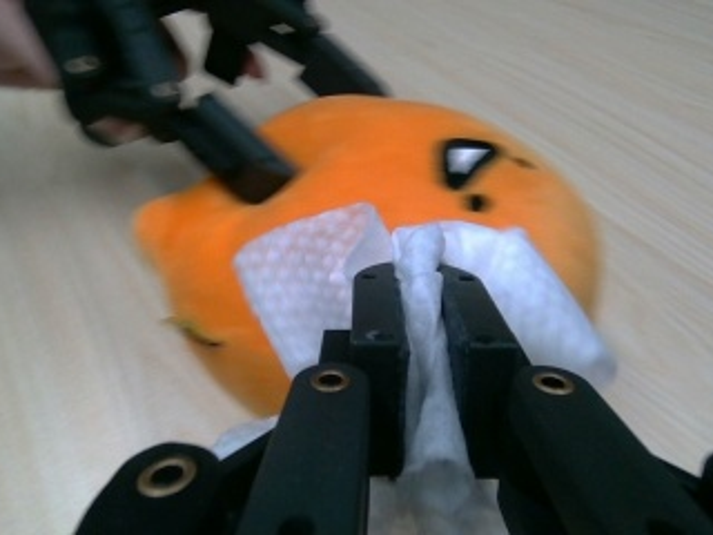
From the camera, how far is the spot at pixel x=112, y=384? I'd say 7.6 in.
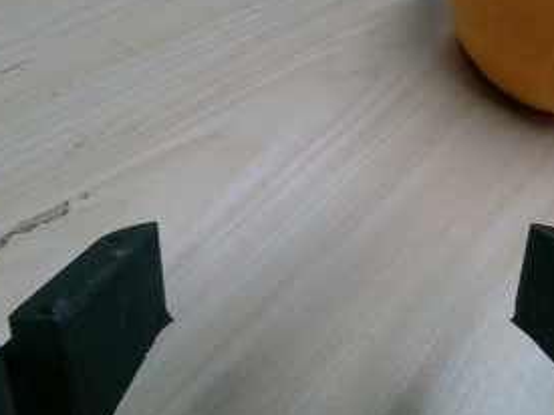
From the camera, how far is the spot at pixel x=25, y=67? I'd say 7.8 in.
